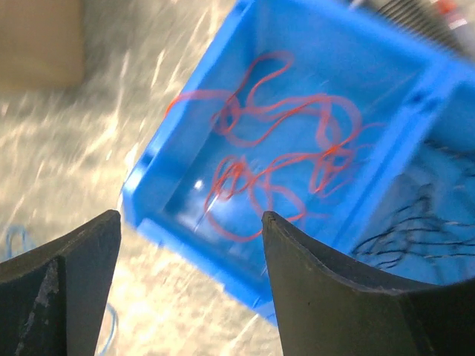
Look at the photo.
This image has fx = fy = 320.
**Question:** Fingertips: closer than 10 centimetres to the blue bin at (x=356, y=52)? Yes or no?
**Answer:** no

